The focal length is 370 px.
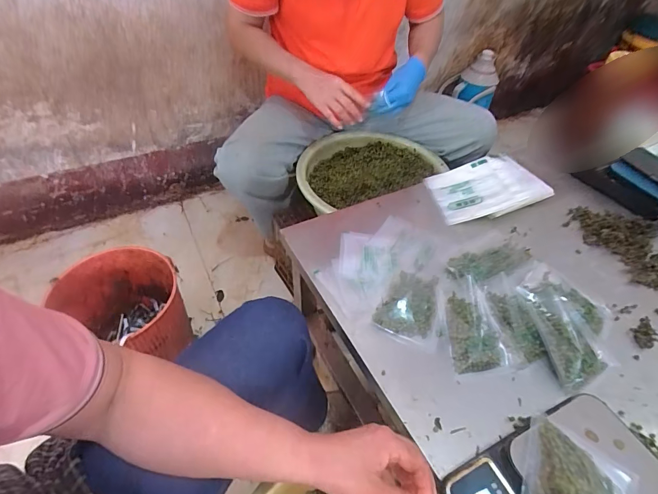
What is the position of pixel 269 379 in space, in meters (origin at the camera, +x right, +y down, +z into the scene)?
(-0.071, 0.158, 0.442)

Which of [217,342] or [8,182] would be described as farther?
[8,182]

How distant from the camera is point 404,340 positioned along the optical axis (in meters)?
0.52

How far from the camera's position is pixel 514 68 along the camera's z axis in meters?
2.02

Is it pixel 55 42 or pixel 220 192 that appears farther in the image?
pixel 220 192

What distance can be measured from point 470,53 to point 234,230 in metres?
1.44

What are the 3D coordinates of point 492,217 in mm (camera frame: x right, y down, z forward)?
(311, -56, 707)

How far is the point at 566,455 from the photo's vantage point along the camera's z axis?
0.36m

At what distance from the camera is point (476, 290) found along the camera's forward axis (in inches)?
21.57

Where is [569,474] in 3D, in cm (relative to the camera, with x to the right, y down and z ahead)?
(22.1, 20.8, 34.1)

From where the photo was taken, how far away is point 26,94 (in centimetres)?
102.6

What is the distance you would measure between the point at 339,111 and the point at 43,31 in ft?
2.62

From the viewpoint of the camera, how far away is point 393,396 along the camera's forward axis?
0.47 meters

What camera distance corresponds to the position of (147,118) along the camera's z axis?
123.1 cm

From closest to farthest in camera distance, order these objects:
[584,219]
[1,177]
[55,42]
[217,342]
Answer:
[217,342], [584,219], [55,42], [1,177]

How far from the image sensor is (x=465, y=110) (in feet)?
3.22

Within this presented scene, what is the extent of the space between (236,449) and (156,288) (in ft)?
2.56

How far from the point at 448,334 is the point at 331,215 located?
30.7cm

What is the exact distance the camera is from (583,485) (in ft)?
1.08

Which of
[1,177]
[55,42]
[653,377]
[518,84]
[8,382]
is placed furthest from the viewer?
[518,84]

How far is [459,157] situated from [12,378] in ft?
3.34

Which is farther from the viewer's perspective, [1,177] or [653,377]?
[1,177]

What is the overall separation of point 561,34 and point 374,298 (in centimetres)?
220.9
